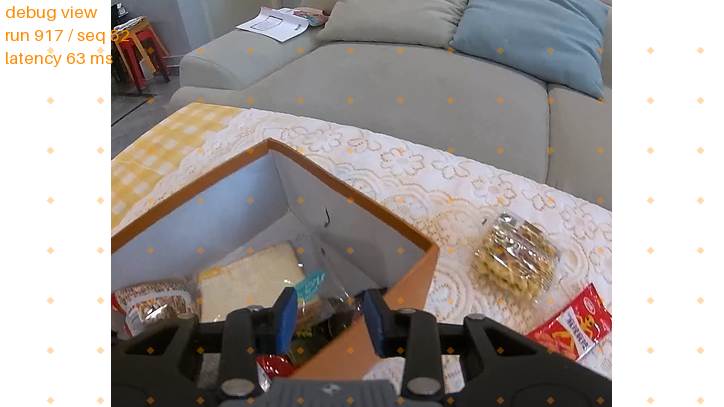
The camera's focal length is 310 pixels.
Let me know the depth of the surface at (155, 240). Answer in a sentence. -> The camera depth at the surface at (155, 240) is 0.26 m.
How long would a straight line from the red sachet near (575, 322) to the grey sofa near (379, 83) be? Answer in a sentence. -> The distance from the red sachet near (575, 322) to the grey sofa near (379, 83) is 0.58 m.
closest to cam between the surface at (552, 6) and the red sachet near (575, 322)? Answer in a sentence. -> In the depth comparison of the surface at (552, 6) and the red sachet near (575, 322), the closer one is the red sachet near (575, 322).
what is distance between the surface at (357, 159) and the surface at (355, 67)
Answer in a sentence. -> A string stretched from the surface at (357, 159) to the surface at (355, 67) would measure 0.37 m.
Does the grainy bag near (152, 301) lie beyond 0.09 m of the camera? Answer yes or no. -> yes
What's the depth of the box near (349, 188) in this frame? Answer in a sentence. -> From the lens, the box near (349, 188) is about 0.25 m away.
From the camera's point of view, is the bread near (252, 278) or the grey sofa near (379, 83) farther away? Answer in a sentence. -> Checking the grey sofa near (379, 83) against the bread near (252, 278), the farther from the camera turns out to be the grey sofa.
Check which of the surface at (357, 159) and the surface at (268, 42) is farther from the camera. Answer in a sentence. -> From the camera's viewpoint, the farther of the surface at (357, 159) and the surface at (268, 42) is the surface at (268, 42).
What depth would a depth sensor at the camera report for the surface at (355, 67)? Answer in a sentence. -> The image puts the surface at (355, 67) at a depth of 0.72 m.
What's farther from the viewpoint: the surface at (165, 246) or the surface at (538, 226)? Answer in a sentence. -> For the surface at (165, 246) versus the surface at (538, 226), the deeper object is the surface at (538, 226).
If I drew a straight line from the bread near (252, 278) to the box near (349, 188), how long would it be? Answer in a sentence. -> As the crow flies, the bread near (252, 278) to the box near (349, 188) is 0.13 m.
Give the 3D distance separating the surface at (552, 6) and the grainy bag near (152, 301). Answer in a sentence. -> The straight-line distance between the surface at (552, 6) and the grainy bag near (152, 301) is 1.06 m.
